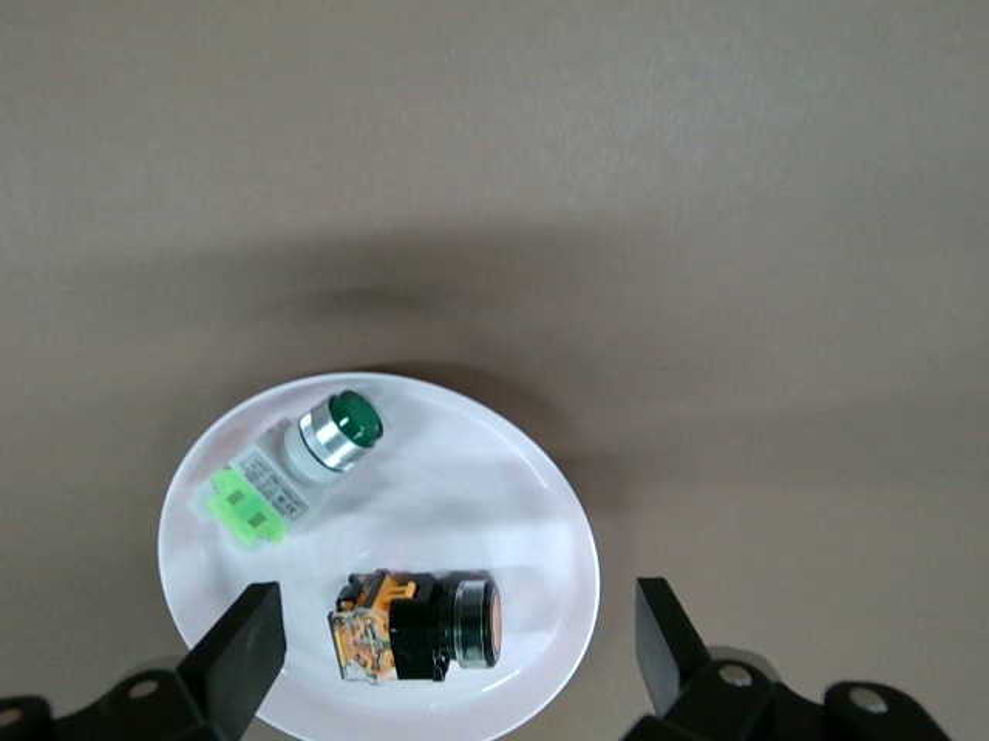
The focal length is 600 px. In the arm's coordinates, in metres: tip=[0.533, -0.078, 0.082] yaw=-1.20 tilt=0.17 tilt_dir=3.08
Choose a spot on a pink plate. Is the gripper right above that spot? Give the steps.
Pink plate: at (541, 463)
Going straight down, the gripper lands at: (483, 462)
Gap right in the picture ~ 0.023 m
Gap up in the picture ~ 0.005 m
Picture right, in the arm's axes = (cos(yaw), sin(yaw)) = (cos(-1.20), sin(-1.20)) = (0.362, -0.932)
Picture up, in the arm's axes = (-sin(yaw), cos(yaw)) = (0.932, 0.362)
Move = gap right * picture right + gap up * picture up = 0.023 * (0.362, -0.932) + 0.005 * (0.932, 0.362) = (0.013, -0.020) m
Target = tip + move = (0.533, -0.078) + (0.013, -0.020) = (0.546, -0.098) m
Distance to move = sqrt(0.013**2 + (-0.020)**2) = 0.024 m
Lined up (within 0.02 m)? 0.024 >= 0.02, so no
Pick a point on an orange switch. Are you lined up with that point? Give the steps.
Orange switch: at (416, 624)
Going straight down, the gripper lands at: (483, 462)
Gap right in the picture ~ -0.026 m
Gap up in the picture ~ -0.059 m
Picture right, in the arm's axes = (cos(yaw), sin(yaw)) = (cos(-1.20), sin(-1.20)) = (0.362, -0.932)
Picture up, in the arm's axes = (-sin(yaw), cos(yaw)) = (0.932, 0.362)
Move = gap right * picture right + gap up * picture up = -0.026 * (0.362, -0.932) + (-0.059) * (0.932, 0.362) = (-0.064, 0.003) m
Target = tip + move = (0.533, -0.078) + (-0.064, 0.003) = (0.469, -0.075) m
Distance to move = sqrt((-0.064)**2 + 0.003**2) = 0.064 m
Lined up (within 0.02 m)? 0.064 >= 0.02, so no
